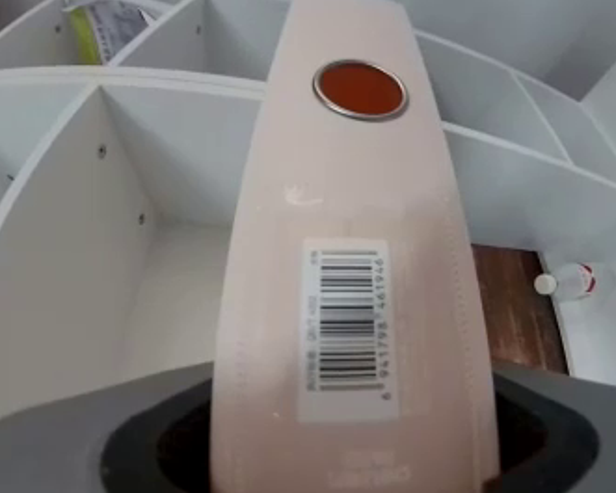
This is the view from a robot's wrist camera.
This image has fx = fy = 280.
The depth at pixel (157,257) is 385 millimetres.
The depth at pixel (133,179) is 308 millimetres.
The depth at the white barcode label @ (348,324) is 78 millimetres.
The depth at the flat pale pink box @ (348,211) is 91 millimetres.
The depth at pixel (455,378) is 73 millimetres.
The depth at pixel (103,311) is 274 millimetres.
Along the camera's viewing axis, pixel (373,315) is 79 millimetres out.
The distance between the camera and pixel (108,309) comes out to 284 millimetres.
